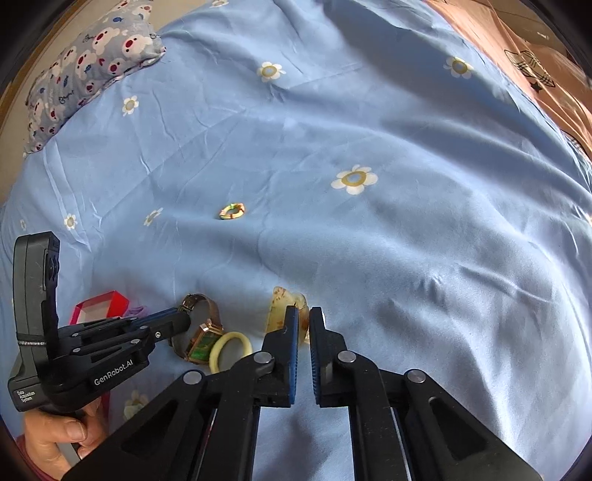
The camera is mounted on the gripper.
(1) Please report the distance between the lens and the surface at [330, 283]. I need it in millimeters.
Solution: 151 mm
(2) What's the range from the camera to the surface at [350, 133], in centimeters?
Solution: 28.1 cm
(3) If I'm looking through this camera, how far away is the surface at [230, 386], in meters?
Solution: 0.062 m
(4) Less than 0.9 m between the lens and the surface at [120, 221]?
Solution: Yes
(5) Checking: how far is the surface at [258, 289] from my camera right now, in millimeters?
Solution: 171 mm
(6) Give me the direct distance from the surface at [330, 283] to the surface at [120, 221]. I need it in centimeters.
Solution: 47.7 cm
